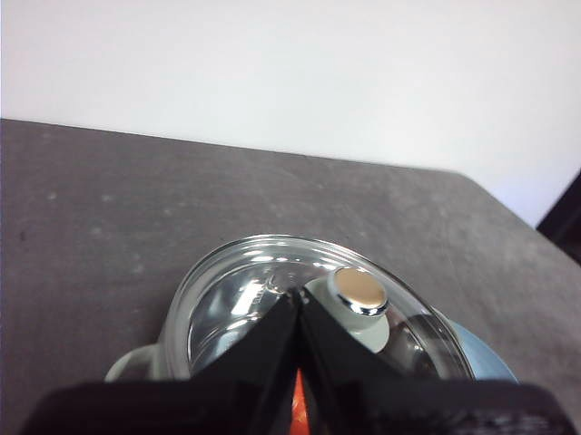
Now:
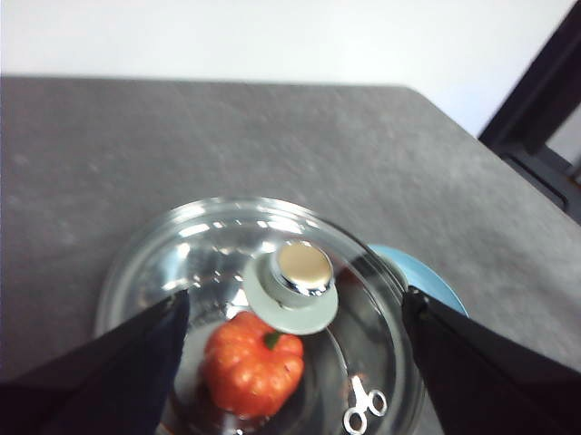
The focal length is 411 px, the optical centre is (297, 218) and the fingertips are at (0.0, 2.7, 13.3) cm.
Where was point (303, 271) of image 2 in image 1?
[357, 293]
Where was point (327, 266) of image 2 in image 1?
[381, 293]
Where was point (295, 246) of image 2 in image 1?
[352, 270]
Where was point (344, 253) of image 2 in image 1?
[399, 305]
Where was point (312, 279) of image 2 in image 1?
[366, 301]
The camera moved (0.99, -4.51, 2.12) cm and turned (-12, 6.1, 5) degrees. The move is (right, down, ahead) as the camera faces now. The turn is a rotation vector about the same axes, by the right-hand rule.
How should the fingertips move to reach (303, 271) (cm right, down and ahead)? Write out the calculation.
Match in image 1: (357, 293)
Lens distortion: small
With the camera's turn undone = (357, 293) rotated by (12, -6.1, -5) degrees = (315, 202)
Parallax in y = 202 - 271 = -69 px
Pixels from centre = 202 - 218 = -16 px
Depth = (focal length * move down - pixels from centre * move ahead) / parallax = (411 * (-4.51) - (-16) * 2.12) / (-69) = (-1853.61 - (-33.92)) / (-69) = -1819.69 / (-69) = 26.4 cm
Right of the camera = (x - centre x) * depth / focal length = (303 - 297) * 26.4 / 411 = 0.4 cm
Down from the camera = (y - centre y) * depth / focal length = (271 - 218) * 26.4 / 411 = 3.4 cm
Offset = (right, down, depth) - fingertips = (0.4, 3.4, 26.4) - (0.0, 2.7, 13.3) = (0.4, 0.7, 13.1) cm
Between the fingers? no
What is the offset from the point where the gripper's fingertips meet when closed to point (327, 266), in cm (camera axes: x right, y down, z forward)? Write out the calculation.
Match in image 1: (381, 293)
Lens distortion: small
With the camera's turn undone = (381, 293) rotated by (12, -6.1, -5) degrees = (338, 200)
Parallax in y = 200 - 266 = -66 px
Pixels from centre = 200 - 218 = -18 px
Depth = (focal length * move down - pixels from centre * move ahead) / parallax = (411 * (-4.51) - (-18) * 2.12) / (-66) = (-1853.61 - (-38.16)) / (-66) = -1815.45 / (-66) = 27.5 cm
Right of the camera = (x - centre x) * depth / focal length = (327 - 297) * 27.5 / 411 = 2.0 cm
Down from the camera = (y - centre y) * depth / focal length = (266 - 218) * 27.5 / 411 = 3.2 cm
Offset = (right, down, depth) - fingertips = (2.0, 3.2, 27.5) - (0.0, 2.7, 13.3) = (2.0, 0.5, 14.2) cm
Between the fingers? no
